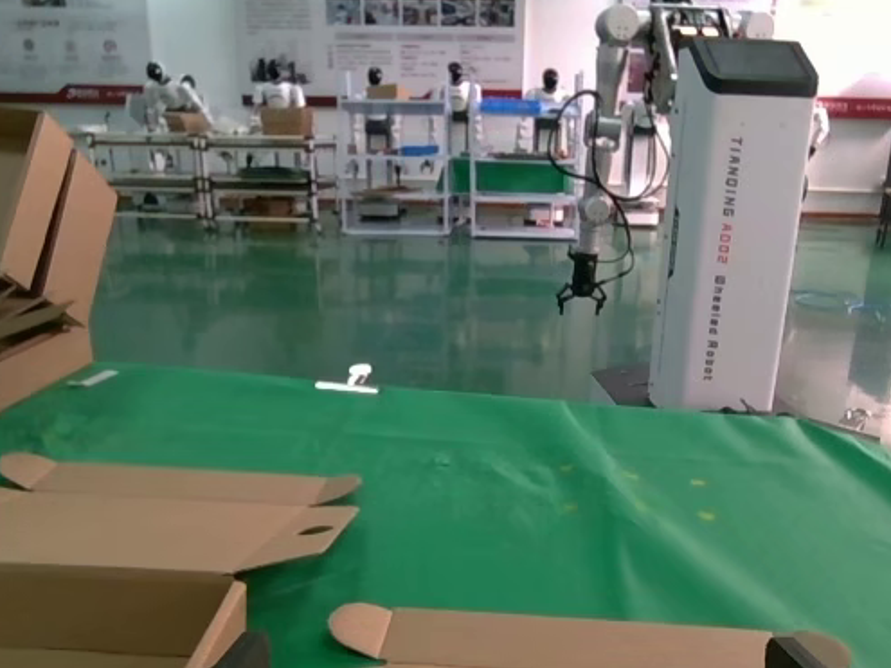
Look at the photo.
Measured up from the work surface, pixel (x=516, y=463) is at 0 millimetres.
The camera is 317 millimetres above the work surface.
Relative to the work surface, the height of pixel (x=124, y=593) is 42 millimetres.
